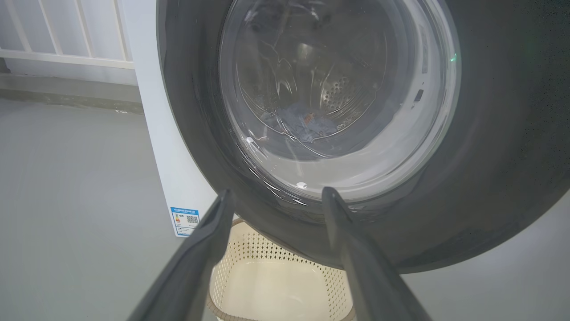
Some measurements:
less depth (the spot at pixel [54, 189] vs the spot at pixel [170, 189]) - the spot at pixel [170, 189]
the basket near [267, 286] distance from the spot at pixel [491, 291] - 57.2 cm
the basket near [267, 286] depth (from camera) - 49.8 cm
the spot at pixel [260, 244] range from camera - 52.2 cm
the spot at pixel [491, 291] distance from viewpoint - 52.4 cm
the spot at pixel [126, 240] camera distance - 52.7 cm
